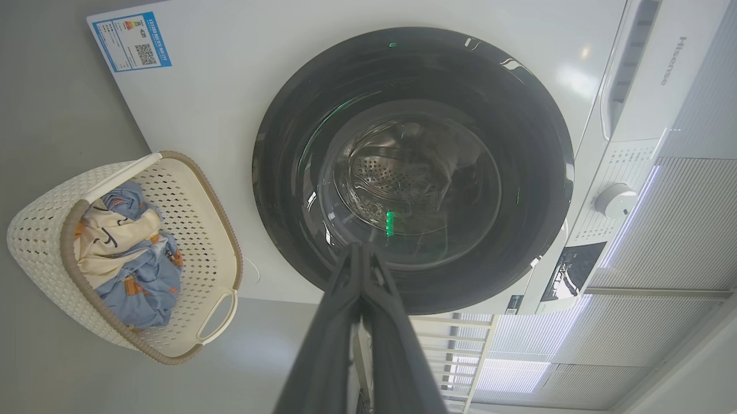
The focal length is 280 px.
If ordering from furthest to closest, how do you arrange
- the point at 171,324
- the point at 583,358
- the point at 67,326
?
the point at 583,358, the point at 171,324, the point at 67,326

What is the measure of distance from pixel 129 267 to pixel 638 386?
3.147m

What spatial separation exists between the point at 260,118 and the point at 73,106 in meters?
0.257

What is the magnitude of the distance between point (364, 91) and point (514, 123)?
192mm

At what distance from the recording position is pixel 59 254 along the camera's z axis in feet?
0.894

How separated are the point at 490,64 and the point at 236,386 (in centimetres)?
93.1

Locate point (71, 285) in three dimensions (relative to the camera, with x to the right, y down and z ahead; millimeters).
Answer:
(-326, 96, 299)

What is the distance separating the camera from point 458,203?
494mm

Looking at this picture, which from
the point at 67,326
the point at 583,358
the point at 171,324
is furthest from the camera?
the point at 583,358

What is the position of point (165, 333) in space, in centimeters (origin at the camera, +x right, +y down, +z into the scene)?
(-32.2, 21.5, 44.5)

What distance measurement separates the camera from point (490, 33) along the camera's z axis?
1.040 ft

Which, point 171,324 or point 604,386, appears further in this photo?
point 604,386

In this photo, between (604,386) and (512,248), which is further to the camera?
(604,386)

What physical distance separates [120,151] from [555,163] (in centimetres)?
65.1

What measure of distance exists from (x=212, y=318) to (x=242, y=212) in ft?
0.923

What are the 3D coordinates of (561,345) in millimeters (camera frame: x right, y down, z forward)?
(1291, 982, 1858)

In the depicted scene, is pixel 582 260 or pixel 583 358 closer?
pixel 582 260

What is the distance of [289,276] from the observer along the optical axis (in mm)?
610

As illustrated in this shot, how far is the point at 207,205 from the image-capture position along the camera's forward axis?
48.9cm

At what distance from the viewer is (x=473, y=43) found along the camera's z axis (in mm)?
304

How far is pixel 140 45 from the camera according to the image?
37.8 cm

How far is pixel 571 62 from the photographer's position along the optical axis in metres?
0.321

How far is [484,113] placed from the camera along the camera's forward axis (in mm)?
363
